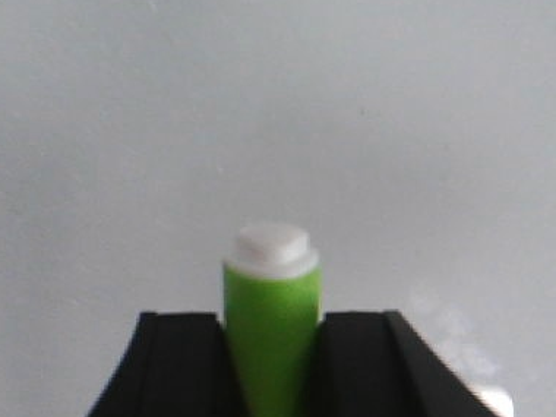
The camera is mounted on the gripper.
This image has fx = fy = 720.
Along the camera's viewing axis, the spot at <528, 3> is 18.9 centimetres out.
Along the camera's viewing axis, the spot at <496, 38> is 19.0 centimetres out.
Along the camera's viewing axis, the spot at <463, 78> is 19.1 centimetres out.
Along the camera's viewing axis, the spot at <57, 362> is 19.8 centimetres out.
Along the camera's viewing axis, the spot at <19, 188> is 19.4 centimetres out.
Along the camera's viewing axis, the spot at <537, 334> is 19.6 centimetres out.
